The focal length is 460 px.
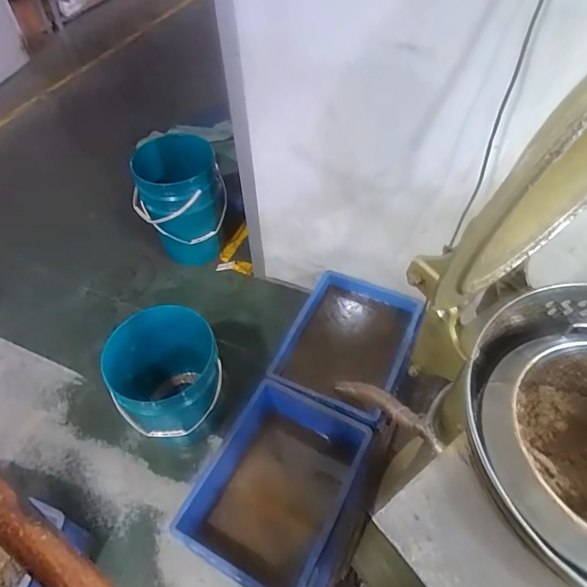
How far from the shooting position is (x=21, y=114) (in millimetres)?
2322

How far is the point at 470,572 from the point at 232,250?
155.7 centimetres

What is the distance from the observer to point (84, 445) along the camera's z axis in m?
1.41

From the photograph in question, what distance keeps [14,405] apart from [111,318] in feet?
1.42

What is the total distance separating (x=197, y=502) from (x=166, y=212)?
957 mm

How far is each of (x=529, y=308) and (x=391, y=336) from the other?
0.95m

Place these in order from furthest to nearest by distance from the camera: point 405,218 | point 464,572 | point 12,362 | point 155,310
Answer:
point 12,362
point 405,218
point 155,310
point 464,572

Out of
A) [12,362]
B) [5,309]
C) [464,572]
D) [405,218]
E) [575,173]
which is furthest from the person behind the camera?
[5,309]

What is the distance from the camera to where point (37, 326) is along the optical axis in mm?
1740

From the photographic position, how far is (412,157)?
4.177 feet

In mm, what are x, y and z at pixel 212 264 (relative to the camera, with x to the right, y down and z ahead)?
(-325, -116, 1835)

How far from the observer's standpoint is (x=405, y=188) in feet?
4.35

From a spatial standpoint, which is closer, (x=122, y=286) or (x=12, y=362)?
(x=12, y=362)

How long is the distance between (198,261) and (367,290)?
2.177 ft

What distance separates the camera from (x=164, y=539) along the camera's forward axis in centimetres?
125.0

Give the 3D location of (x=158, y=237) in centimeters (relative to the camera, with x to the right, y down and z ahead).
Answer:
(-50.4, -21.0, 170.4)

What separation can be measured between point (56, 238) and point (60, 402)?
722 millimetres

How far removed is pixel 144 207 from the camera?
1.64 meters

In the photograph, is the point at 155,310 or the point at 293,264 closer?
the point at 155,310

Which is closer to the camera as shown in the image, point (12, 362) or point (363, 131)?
point (363, 131)

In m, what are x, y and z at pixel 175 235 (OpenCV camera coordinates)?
(-0.435, -0.213, 1.677)

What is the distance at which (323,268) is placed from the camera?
65.21 inches

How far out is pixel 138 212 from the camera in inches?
65.78
